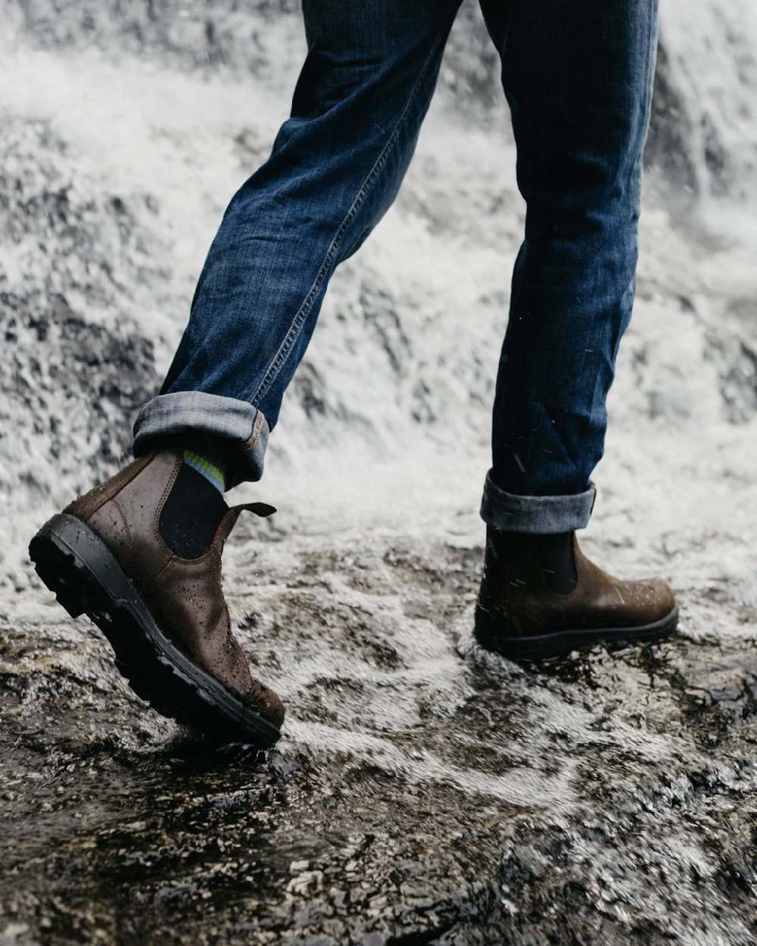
Operator: how far away is the rolled denim cuff near [208, 422] from the camera in this shot
No need to be exact.
Robot: From the lens, the rolled denim cuff near [208, 422] is about 1.3 m away.
Operator: Can you estimate how far the rolled denim cuff near [208, 422] is from the boot heel near [59, 572]? No need to be exact.
Robot: Measured in 3D, the distance from the boot heel near [59, 572] to the rolled denim cuff near [208, 422] is 0.2 m.
Operator: Tell me the distance from the viewpoint to the black elastic side panel near [191, 514]. No need to be exact.
Robot: The range from the camera to the black elastic side panel near [191, 514] is 1.3 m.
Operator: Give me the depth of the black rubber sole near [139, 635]. No need to be exact.
Robot: From where the picture was taken, the black rubber sole near [139, 635] is about 1.2 m away.
Operator: What's the camera's distance to the brown leather boot near [157, 602]? No need to be exact.
Robot: The distance from the camera to the brown leather boot near [157, 602] is 1.3 m.
Operator: Need to know how much deeper the spot at pixel [547, 210] is than the boot heel near [59, 572]. No need to be exact.
Robot: From the camera, the spot at pixel [547, 210] is more distant than the boot heel near [59, 572] by 0.2 m.
